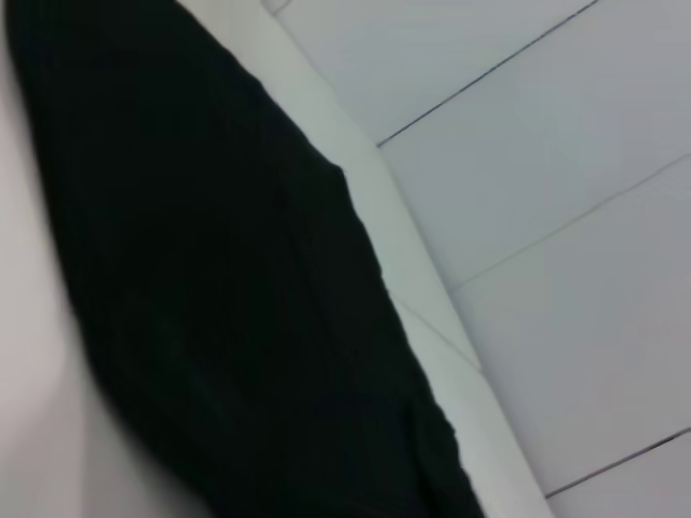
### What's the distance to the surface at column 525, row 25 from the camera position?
128.6 centimeters

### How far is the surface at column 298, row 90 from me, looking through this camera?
98.8 centimeters

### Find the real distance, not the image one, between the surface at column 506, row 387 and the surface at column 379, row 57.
65.4 centimeters

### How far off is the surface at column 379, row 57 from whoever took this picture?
126.0 centimeters

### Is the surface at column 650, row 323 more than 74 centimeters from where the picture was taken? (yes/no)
Yes

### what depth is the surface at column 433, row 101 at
136.8 centimeters

